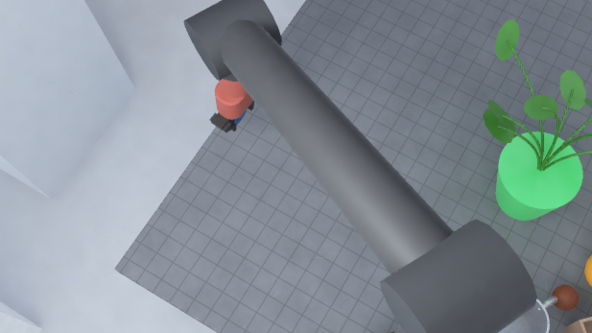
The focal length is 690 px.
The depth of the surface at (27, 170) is 185 cm.
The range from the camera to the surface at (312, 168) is 63 cm.
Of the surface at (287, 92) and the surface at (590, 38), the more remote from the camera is the surface at (590, 38).
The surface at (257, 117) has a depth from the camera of 120 cm.
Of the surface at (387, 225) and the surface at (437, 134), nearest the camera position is the surface at (387, 225).
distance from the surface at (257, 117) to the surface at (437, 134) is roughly 31 cm
